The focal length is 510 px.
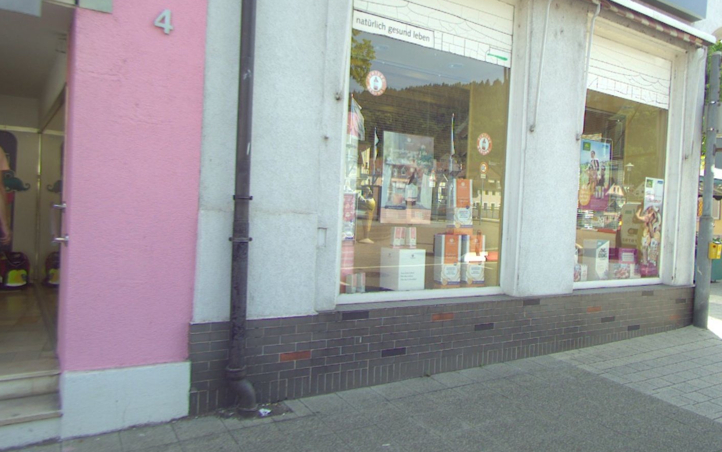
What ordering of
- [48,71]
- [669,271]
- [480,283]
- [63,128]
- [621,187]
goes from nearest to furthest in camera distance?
[63,128] → [48,71] → [480,283] → [669,271] → [621,187]

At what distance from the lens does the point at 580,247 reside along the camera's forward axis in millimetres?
6215

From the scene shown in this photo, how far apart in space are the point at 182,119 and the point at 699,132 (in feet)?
21.2

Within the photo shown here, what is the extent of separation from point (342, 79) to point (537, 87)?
2.24 meters

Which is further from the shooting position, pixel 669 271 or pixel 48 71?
pixel 669 271

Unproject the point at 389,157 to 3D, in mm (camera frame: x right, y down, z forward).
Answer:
(277, -634, 4851)

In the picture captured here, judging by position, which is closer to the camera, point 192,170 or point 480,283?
point 192,170

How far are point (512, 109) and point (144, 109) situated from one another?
3.44 metres

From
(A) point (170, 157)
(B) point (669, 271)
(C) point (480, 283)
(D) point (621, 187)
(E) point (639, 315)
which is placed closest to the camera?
(A) point (170, 157)

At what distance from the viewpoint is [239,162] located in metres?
3.53

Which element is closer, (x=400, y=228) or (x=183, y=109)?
(x=183, y=109)

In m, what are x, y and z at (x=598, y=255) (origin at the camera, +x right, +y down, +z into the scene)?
(2.91, 0.35, 6.18)

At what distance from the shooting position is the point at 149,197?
10.8ft

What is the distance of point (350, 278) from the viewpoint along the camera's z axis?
14.7 ft

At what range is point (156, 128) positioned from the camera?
10.7ft

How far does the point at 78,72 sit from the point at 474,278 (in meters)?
3.80

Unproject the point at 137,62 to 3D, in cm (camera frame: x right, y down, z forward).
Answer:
(-141, -99, 318)

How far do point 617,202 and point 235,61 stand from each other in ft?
19.1

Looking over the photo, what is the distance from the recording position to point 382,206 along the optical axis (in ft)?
15.9

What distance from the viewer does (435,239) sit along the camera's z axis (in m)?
5.03

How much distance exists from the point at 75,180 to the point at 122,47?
2.76ft

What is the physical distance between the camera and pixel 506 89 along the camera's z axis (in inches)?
198

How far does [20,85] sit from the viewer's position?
5.99 meters
